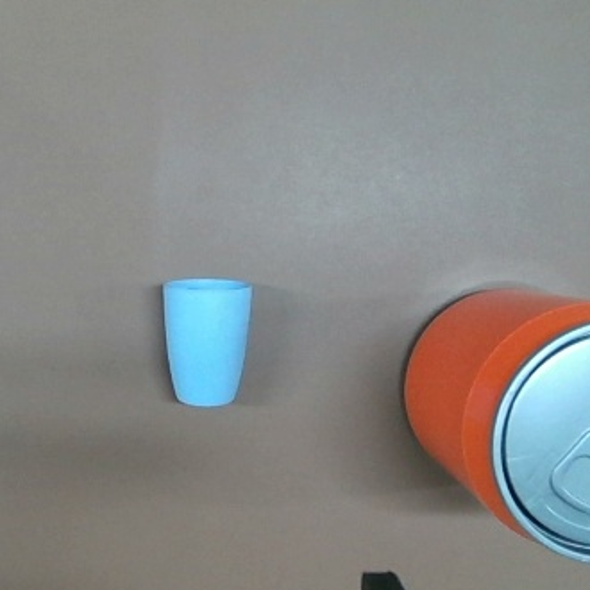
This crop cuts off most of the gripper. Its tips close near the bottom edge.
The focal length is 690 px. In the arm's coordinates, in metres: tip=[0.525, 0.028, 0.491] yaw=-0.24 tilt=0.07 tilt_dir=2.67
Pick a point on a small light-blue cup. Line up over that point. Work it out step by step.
Small light-blue cup: pixel (208, 344)
Where the gripper would land: (220, 351)
Offset right in the picture ≈ -0.011 m
Offset up in the picture ≈ 0.007 m
Picture right, in the arm's axes = (cos(yaw), sin(yaw)) = (cos(-0.24), sin(-0.24)) = (0.971, -0.238)
Picture up, in the arm's axes = (-sin(yaw), cos(yaw)) = (0.238, 0.971)
Move = offset right × picture right + offset up × picture up = -0.011 × (0.971, -0.238) + 0.007 × (0.238, 0.971) = (-0.009, 0.009) m
Goal = tip + move = (0.525, 0.028) + (-0.009, 0.009) = (0.516, 0.037) m
Distance to move = √((-0.009)² + 0.009²) = 0.013 m
Lined up to begin with (within 0.02 m)? 0.013 < 0.02, so yes
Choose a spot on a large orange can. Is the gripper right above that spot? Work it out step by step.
Large orange can: pixel (556, 419)
Where the gripper would land: (220, 351)
Offset right in the picture ≈ 0.226 m
Offset up in the picture ≈ -0.029 m
Picture right, in the arm's axes = (cos(yaw), sin(yaw)) = (cos(-0.24), sin(-0.24)) = (0.971, -0.238)
Picture up, in the arm's axes = (-sin(yaw), cos(yaw)) = (0.238, 0.971)
Move = offset right × picture right + offset up × picture up = 0.226 × (0.971, -0.238) + (-0.029) × (0.238, 0.971) = (0.213, -0.082) m
Goal = tip + move = (0.525, 0.028) + (0.213, -0.082) = (0.738, -0.054) m
Distance to move = √(0.213² + (-0.082)²) = 0.228 m
Lined up (within 0.02 m)? 0.228 ≥ 0.02, so no
